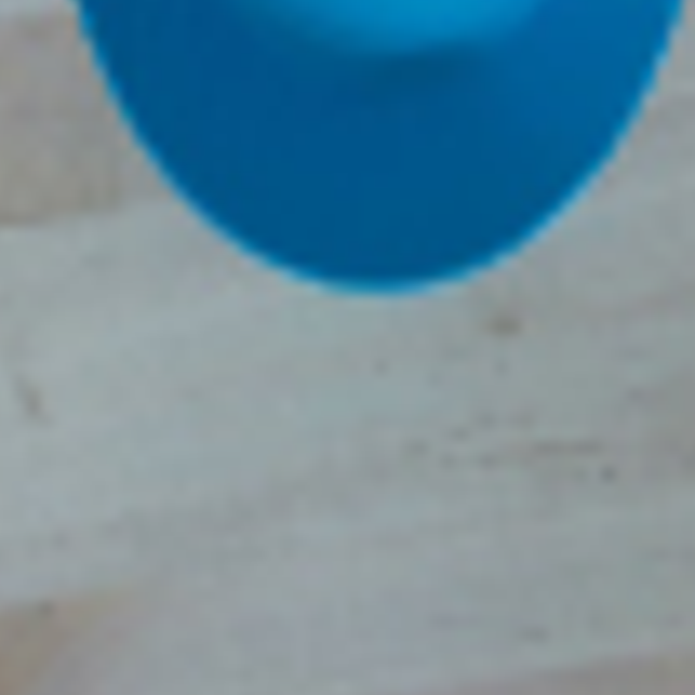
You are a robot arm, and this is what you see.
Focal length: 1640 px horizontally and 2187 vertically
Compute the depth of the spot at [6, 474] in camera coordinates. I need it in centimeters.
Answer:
roughly 37.1 centimeters
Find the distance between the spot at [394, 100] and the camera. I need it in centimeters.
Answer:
roughly 33.9 centimeters
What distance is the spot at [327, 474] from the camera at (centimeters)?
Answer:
roughly 36.8 centimeters
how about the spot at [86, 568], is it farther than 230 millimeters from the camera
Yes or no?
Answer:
yes
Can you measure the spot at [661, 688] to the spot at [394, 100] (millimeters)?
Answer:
roughly 125 millimeters
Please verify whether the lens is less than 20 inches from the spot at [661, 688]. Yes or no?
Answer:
yes
